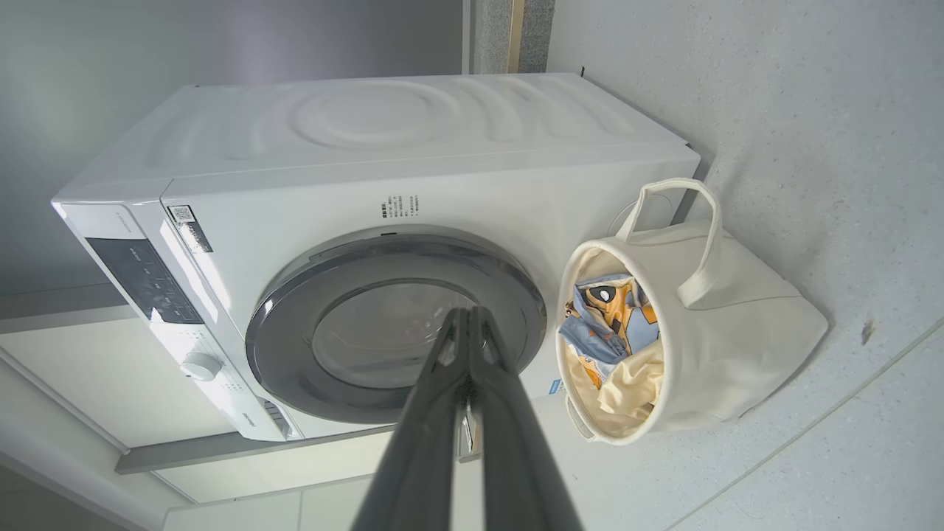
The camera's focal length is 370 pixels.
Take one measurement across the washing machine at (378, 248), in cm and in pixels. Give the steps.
Actual span ~ 67.9 cm
Opposite edges: (371, 79), (386, 423)
Span in the image = sqrt((386 - 371)**2 + (423 - 79)**2) = 344 px
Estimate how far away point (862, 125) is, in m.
0.366
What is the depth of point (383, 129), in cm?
55.7
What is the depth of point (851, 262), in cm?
38.9
